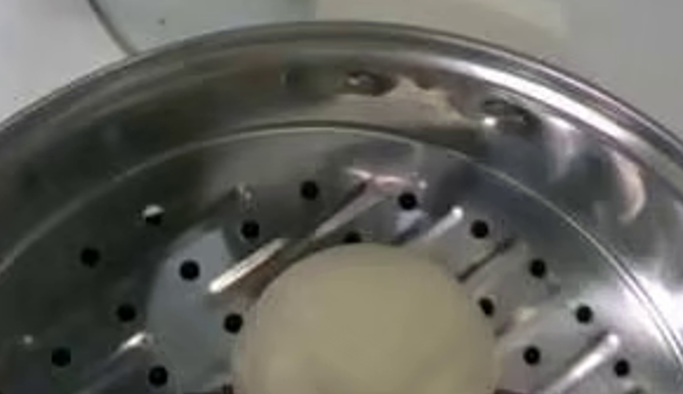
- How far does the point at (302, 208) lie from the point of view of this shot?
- 26.9 centimetres
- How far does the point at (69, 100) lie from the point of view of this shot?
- 19.3 centimetres
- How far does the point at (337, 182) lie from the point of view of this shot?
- 27.1 centimetres
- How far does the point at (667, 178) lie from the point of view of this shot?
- 21.1 centimetres
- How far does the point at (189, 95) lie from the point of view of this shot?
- 21.3 centimetres
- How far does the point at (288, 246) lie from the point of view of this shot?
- 26.4 centimetres
